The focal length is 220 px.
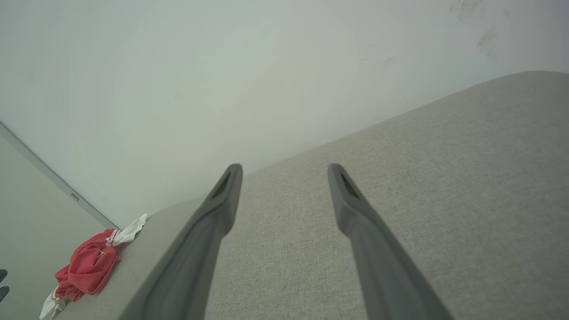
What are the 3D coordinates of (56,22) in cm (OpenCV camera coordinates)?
(-62.7, -37.2, 55.1)

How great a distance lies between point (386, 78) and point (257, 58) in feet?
1.06

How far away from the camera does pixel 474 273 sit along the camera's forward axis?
0.534ft

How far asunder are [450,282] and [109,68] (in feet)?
2.78

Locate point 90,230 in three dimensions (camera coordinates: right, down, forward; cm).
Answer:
(-82.9, 31.1, 89.2)

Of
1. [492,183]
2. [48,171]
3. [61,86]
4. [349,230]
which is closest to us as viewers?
[349,230]

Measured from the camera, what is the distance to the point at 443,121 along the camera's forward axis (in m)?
0.33

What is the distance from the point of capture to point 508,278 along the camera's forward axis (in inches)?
5.90

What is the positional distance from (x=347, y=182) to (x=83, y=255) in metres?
0.60

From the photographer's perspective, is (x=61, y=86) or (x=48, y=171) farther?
(x=48, y=171)

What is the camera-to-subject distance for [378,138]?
0.38 metres

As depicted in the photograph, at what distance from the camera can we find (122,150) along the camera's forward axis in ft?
2.44

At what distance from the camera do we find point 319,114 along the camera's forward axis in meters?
0.60

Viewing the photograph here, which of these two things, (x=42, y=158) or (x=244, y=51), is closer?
(x=244, y=51)

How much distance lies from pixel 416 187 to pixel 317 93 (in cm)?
38.3

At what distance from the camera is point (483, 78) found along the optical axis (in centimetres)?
50.0

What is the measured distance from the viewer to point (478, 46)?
0.47 metres

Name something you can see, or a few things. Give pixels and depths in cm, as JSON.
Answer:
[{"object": "garment", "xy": [89, 267], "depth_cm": 40.9}]
